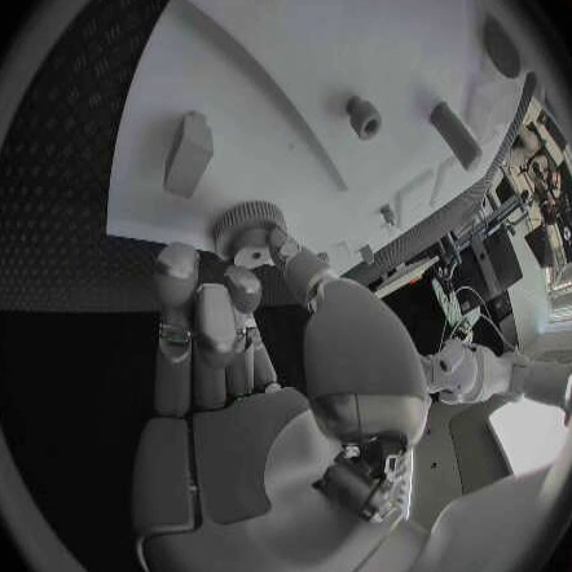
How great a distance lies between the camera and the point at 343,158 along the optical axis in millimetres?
91

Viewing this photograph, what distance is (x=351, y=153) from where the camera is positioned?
0.089 m

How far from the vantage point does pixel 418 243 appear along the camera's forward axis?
1.486 feet

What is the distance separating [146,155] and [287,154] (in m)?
0.077

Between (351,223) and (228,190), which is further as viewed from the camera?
(351,223)

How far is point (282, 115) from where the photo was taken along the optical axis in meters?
0.071

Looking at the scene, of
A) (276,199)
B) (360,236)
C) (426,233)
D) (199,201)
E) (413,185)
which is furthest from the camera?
(426,233)

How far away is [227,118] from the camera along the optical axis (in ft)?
0.207

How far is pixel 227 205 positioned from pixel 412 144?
139mm

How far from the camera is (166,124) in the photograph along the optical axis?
5.3cm

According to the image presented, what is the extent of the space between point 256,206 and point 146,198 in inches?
2.84

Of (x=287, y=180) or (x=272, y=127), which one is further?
(x=287, y=180)

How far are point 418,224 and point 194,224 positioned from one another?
39.9 cm

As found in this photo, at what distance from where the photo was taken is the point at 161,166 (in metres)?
0.067

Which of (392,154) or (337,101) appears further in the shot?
(392,154)

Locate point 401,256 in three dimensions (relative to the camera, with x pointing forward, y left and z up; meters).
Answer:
(0.502, -0.384, 0.078)

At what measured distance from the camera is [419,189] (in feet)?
0.515

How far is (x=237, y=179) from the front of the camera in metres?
0.095

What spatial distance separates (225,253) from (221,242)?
10mm

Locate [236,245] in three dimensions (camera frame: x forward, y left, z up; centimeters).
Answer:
(12.5, 3.7, 2.5)

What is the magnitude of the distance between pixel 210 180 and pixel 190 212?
0.025 meters

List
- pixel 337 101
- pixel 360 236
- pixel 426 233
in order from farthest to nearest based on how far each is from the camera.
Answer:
pixel 426 233 > pixel 360 236 > pixel 337 101

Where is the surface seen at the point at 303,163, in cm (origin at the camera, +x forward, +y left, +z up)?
(10.1, -1.2, 6.3)
